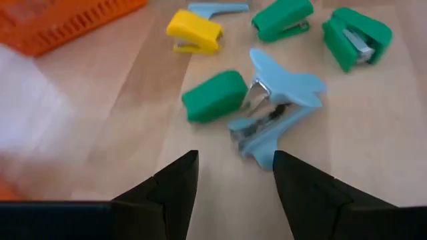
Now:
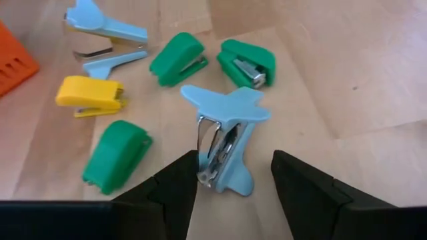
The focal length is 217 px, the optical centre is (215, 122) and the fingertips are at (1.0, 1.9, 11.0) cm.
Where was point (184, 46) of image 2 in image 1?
[291, 7]
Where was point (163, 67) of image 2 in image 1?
[265, 22]
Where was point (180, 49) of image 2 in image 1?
[286, 9]
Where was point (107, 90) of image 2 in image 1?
[212, 30]
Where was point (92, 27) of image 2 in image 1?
out of view
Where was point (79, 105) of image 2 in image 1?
[184, 37]
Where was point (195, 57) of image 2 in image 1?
[299, 20]
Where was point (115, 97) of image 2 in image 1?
[216, 38]
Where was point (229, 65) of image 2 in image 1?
[337, 33]
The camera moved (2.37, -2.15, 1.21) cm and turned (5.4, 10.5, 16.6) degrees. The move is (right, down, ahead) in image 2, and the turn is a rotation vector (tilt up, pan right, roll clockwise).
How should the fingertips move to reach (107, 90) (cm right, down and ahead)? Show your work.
Match in image 1: (212, 30)
Lens distortion: small
With the camera's turn undone = (212, 30) rotated by (-5.4, -10.5, -16.6) degrees = (150, 61)
Parallax in x = 150 - 107 = 43 px
Pixels from centre = 150 - 215 = -65 px
Depth = (focal length × move right - pixels from centre × move ahead) / parallax = (217 × 2.37 - (-65) × 1.21) / 43 = (514.29 - (-78.65)) / 43 = 592.94 / 43 = 13.8 cm
Right of the camera = (x - centre x) × depth / focal length = (107 - 215) × 13.8 / 217 = -6.9 cm
Down from the camera = (y - centre y) × depth / focal length = (90 - 122) × 13.8 / 217 = -2.0 cm
From the fingertips = (right, down, depth) - fingertips = (-6.9, -2.0, 13.8) - (1.0, 1.9, 11.0) = (-7.9, -3.9, 2.8) cm
Would closing now pinch that exact spot? no
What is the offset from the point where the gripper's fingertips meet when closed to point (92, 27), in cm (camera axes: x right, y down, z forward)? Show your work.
Match in image 1: out of view, so can't triangulate
Estimated depth ≈ 13.8 cm
Right of the camera ≈ -7.9 cm
Down from the camera ≈ -6.2 cm
From the fingertips = (right, down, depth) - fingertips = (-7.9, -6.2, 13.8) - (1.0, 1.9, 11.0) = (-8.9, -8.1, 2.8) cm
Would closing now pinch that exact spot? no
